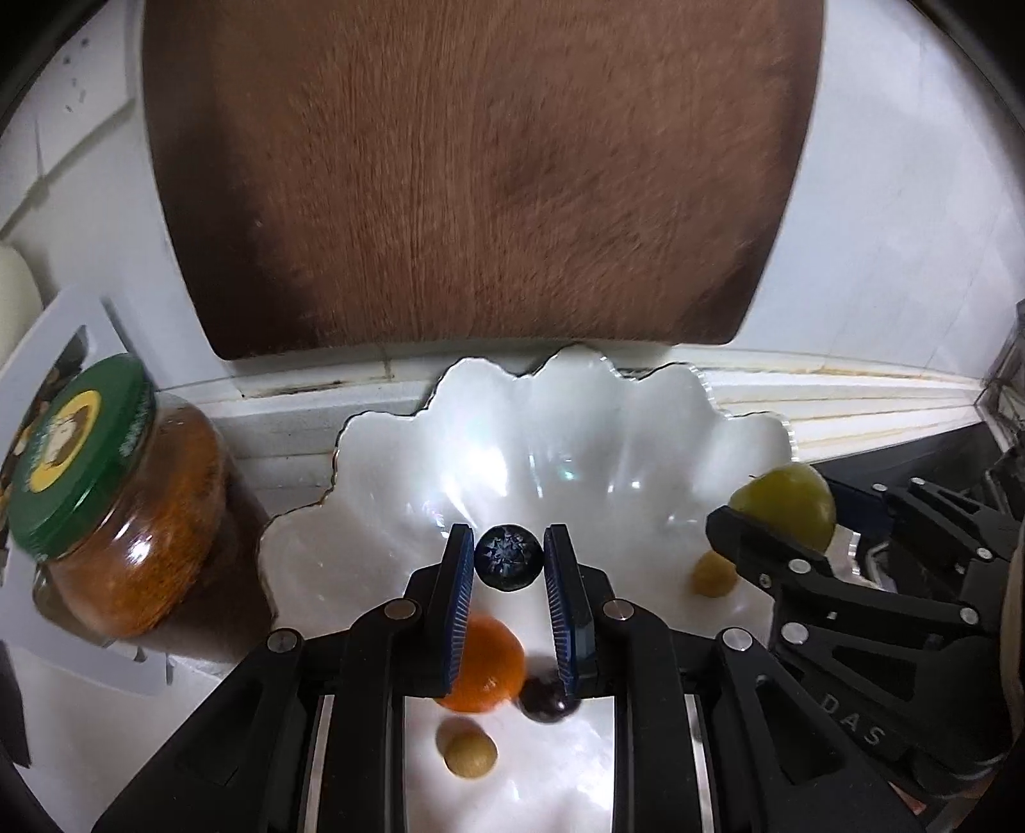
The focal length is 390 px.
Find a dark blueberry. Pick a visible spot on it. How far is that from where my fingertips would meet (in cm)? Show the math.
Where the fingertips would meet: at (507, 538), depth ≈ 13.1 cm
Dark blueberry: at (510, 555), depth ≈ 11.9 cm
Ahead = object depth - fingertip depth = 11.9 - 13.1 = -1.2 cm
Right of the fingertips ≈ 0.1 cm
Down from the fingertips ≈ 0.2 cm
Straight-line distance = √(ahead² + right² + down²) = √((-1.2)² + 0.1² + 0.2²) = 1.2 cm
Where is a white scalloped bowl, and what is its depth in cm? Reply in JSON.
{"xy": [564, 436], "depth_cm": 21.6}
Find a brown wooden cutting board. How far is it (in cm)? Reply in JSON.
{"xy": [475, 173], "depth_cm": 11.3}
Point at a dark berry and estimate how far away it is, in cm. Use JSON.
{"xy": [542, 702], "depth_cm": 13.2}
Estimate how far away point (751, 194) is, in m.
0.12
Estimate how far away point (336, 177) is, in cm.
10.6
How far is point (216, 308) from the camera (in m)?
0.13
